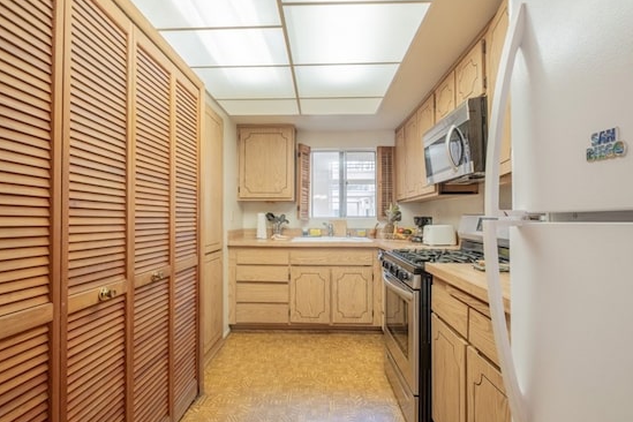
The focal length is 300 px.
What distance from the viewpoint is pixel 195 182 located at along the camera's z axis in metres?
1.85

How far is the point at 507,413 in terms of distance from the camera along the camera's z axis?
2.92 feet

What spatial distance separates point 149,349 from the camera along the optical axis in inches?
52.5

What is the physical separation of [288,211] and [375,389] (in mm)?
2132

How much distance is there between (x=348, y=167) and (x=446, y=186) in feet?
5.13

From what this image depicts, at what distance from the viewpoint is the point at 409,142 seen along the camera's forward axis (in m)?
3.00

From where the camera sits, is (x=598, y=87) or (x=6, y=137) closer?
(x=598, y=87)

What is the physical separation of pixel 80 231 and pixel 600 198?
1291 millimetres

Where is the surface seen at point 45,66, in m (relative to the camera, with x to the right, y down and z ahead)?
(-0.75, -0.40, 0.83)

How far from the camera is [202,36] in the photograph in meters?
1.73

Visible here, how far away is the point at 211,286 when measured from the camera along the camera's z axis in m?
2.55

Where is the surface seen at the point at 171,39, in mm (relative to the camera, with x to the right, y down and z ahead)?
(-854, -1001, 1769)

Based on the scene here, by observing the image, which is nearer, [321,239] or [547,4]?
[547,4]

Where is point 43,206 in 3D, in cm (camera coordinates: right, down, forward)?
(-76, -1, 82)

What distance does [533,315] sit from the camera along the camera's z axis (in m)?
0.57

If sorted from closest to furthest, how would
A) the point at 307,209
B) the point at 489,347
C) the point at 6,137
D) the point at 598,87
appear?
1. the point at 598,87
2. the point at 6,137
3. the point at 489,347
4. the point at 307,209

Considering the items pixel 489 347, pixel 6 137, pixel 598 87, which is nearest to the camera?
pixel 598 87

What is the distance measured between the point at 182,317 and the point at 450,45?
2.21 metres

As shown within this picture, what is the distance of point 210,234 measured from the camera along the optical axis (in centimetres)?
256

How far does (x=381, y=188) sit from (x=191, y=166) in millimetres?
2299

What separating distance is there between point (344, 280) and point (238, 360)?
1.18 meters

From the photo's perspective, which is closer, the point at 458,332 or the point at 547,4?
the point at 547,4

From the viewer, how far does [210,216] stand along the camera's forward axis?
2542 millimetres
